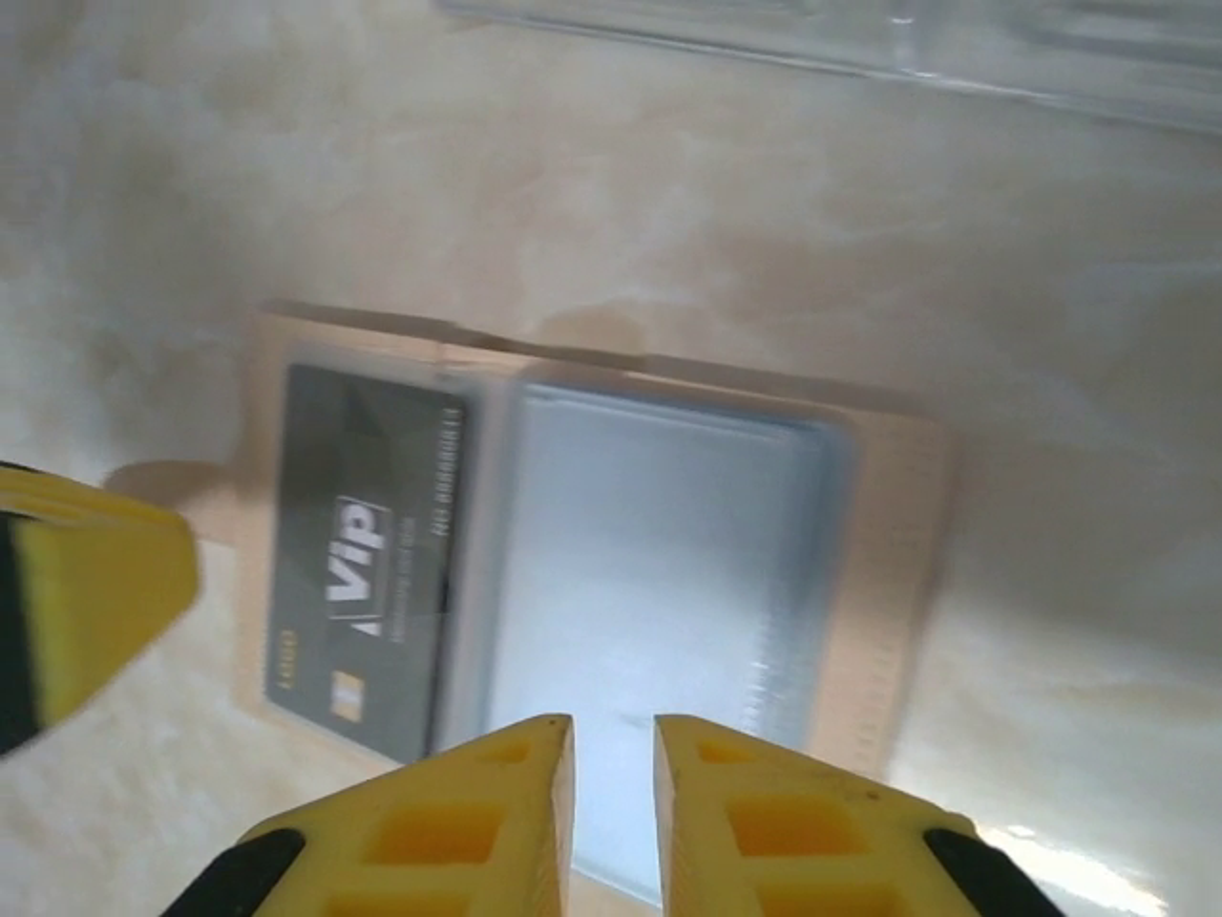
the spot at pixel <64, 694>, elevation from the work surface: 6.5 centimeters
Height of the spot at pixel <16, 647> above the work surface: 7.1 centimeters
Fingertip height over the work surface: 5.3 centimeters
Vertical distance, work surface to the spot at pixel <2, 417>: 0.0 centimeters
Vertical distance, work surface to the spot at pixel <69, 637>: 6.5 centimeters
